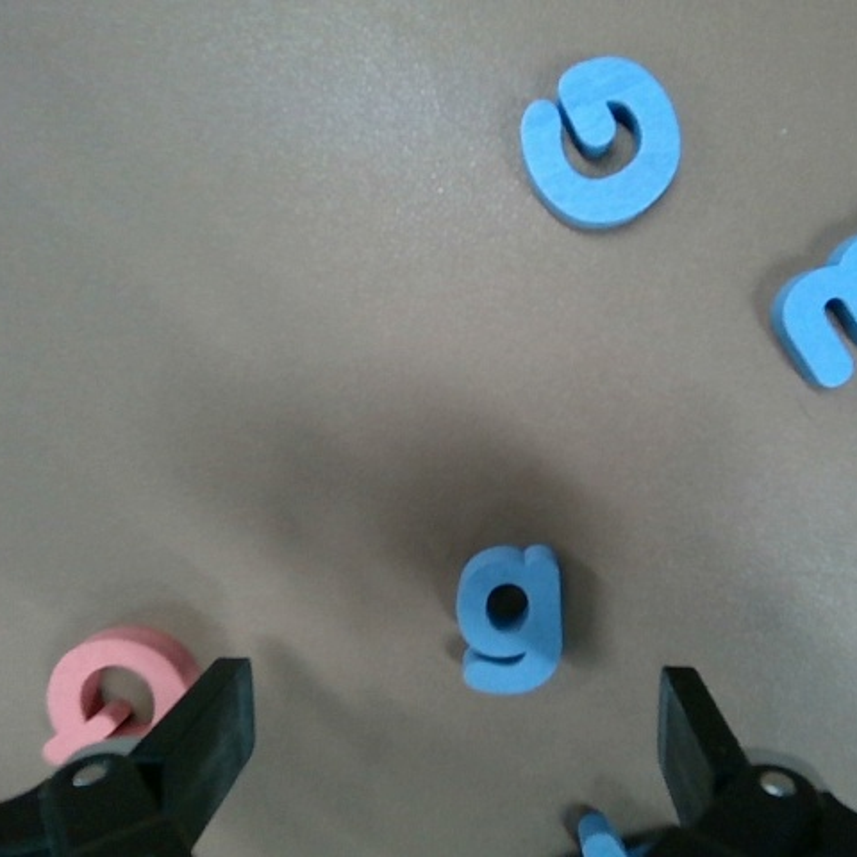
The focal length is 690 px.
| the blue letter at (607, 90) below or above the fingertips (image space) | above |
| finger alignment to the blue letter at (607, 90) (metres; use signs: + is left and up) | [-0.032, +0.134] |
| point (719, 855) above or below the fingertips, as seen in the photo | below |
